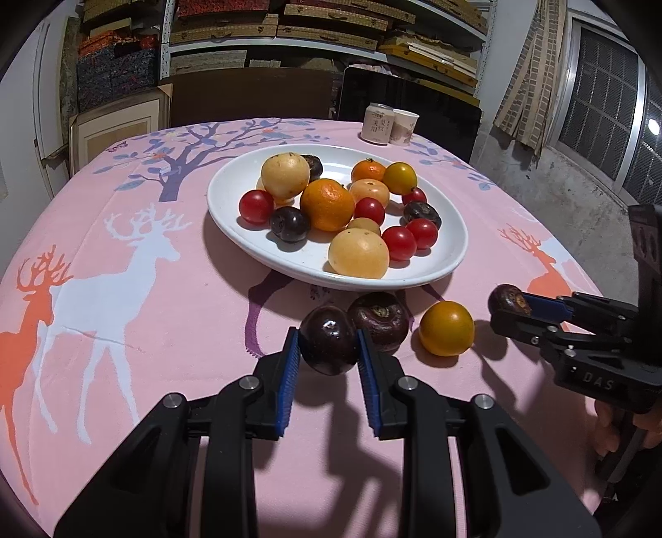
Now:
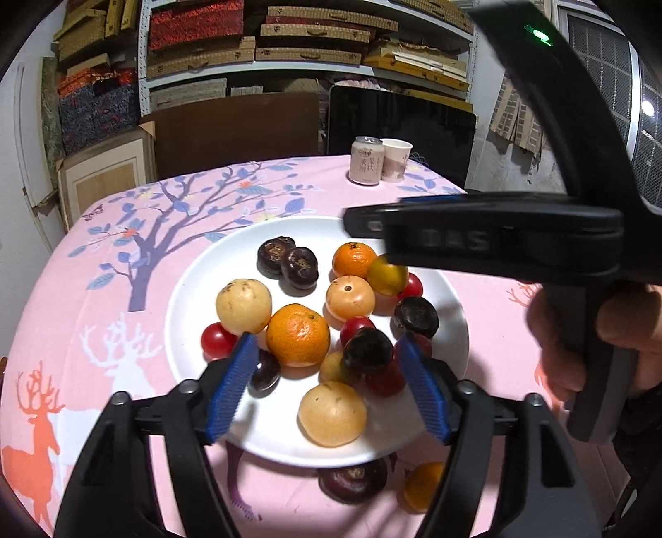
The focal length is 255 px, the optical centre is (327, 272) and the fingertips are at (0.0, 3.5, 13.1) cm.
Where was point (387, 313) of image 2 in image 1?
[397, 213]
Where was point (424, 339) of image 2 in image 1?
[431, 223]
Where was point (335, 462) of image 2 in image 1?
[365, 283]
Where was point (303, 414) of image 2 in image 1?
[333, 253]
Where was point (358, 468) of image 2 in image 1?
[383, 308]
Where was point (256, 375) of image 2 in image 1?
[291, 225]
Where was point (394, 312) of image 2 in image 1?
[403, 212]
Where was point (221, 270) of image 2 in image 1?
[255, 171]
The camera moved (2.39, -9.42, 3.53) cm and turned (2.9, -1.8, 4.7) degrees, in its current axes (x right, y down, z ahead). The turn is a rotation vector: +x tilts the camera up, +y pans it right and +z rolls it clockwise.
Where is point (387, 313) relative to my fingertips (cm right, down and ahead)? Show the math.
Same point in image 1: (397, 213)
Lens distortion: small
Without the rotation = (397, 213) rotated by (-2.9, 1.8, -4.7) degrees = (400, 220)
Shift in y = 220 - 313 = -93 px
Pixels from centre = 220 - 272 = -52 px
Depth = (focal length * move down - pixels from centre * move ahead) / shift = (255 * (-9.42) - (-52) * 3.53) / (-93) = (-2402.1 - (-183.56)) / (-93) = -2218.54 / (-93) = 23.9 cm
Right of the camera ≈ 5.9 cm
Down from the camera ≈ 3.9 cm
Offset = (right, down, depth) - fingertips = (5.9, 3.9, 23.9) - (0.0, 3.5, 13.1) = (5.9, 0.4, 10.8) cm
Would closing now pinch that exact spot? no
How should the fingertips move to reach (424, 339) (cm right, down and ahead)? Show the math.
Same point in image 1: (431, 223)
Lens distortion: too large to triangulate
Depth ≈ 18.1 cm
Right of the camera ≈ 7.5 cm
Down from the camera ≈ 5.1 cm
Offset = (right, down, depth) - fingertips = (7.5, 5.1, 18.1) - (0.0, 3.5, 13.1) = (7.5, 1.6, 5.0) cm
Would closing now pinch that exact spot? no
